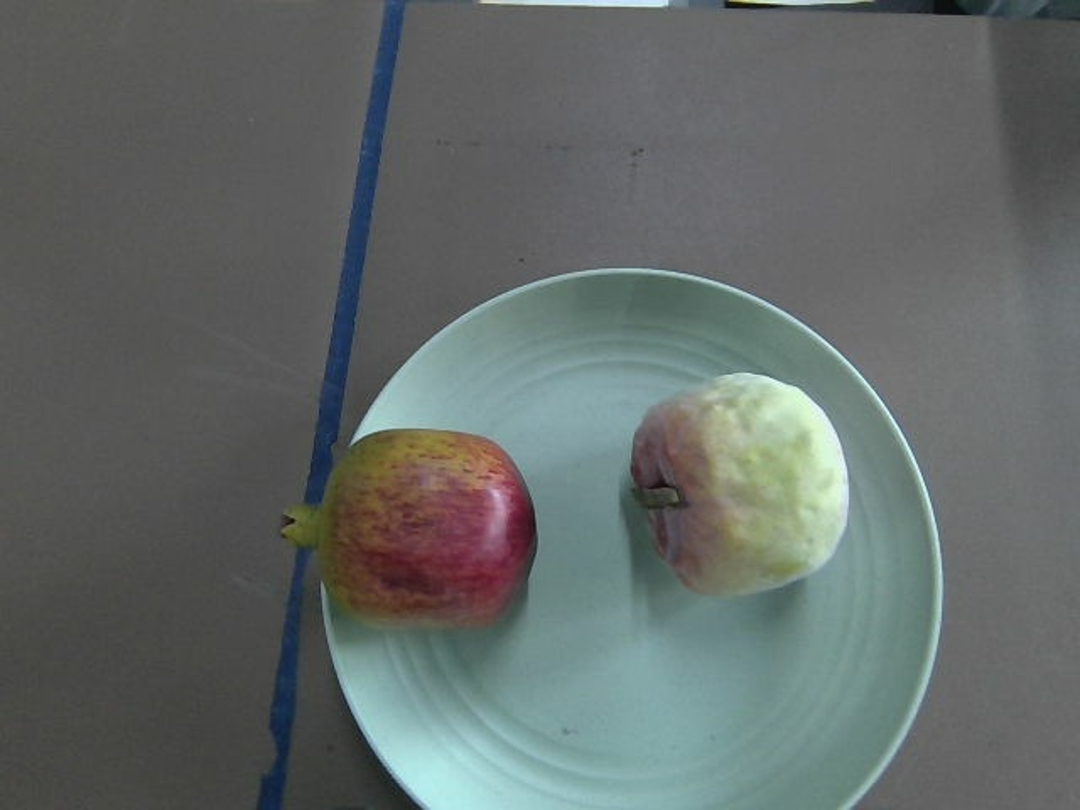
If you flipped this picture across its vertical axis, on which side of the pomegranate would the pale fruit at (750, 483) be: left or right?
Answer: left
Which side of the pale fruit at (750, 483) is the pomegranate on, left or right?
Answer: left
